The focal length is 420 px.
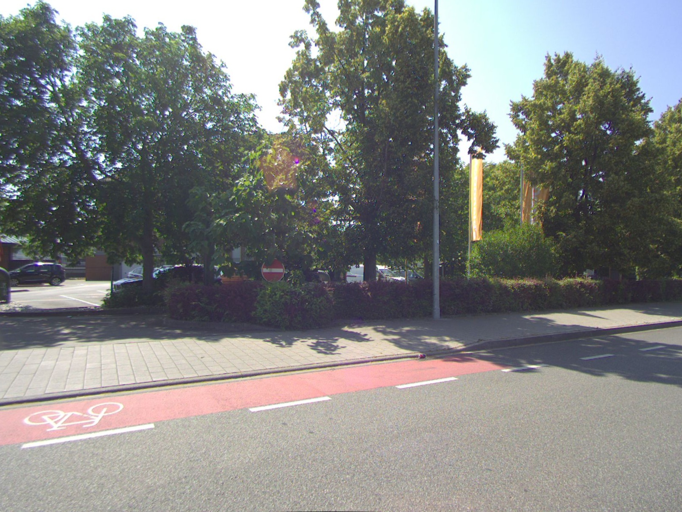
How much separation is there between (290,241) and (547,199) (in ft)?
43.9

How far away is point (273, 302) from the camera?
9.50 m

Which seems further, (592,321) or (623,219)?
(623,219)

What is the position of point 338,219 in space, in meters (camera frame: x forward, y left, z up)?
(14.02, 0.09, 1.15)

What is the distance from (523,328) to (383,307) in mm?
3315

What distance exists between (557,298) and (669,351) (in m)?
7.22

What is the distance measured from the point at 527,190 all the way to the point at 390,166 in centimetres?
1010

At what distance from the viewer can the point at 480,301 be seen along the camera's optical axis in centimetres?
1279

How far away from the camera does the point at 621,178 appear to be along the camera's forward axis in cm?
1873

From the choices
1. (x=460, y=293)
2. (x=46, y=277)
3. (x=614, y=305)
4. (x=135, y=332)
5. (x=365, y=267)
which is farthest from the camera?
(x=46, y=277)

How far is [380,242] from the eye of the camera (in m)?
12.6

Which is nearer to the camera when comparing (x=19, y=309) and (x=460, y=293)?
(x=460, y=293)

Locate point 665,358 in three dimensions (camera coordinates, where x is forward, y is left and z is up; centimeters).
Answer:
(735, -560, -169)

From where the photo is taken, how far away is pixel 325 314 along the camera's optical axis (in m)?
10.4

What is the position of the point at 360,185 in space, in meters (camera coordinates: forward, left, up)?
(12.25, -0.56, 1.96)

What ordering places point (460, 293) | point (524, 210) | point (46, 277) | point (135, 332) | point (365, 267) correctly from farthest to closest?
point (46, 277) > point (524, 210) > point (365, 267) > point (460, 293) > point (135, 332)

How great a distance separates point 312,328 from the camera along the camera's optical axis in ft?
30.8

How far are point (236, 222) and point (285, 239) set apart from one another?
1250mm

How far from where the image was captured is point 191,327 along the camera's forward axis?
993 cm

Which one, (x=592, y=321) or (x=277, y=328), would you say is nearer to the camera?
(x=277, y=328)

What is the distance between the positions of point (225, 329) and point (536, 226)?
13.5 metres

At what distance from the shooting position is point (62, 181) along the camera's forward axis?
1299 centimetres

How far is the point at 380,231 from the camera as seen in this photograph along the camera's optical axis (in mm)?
12625
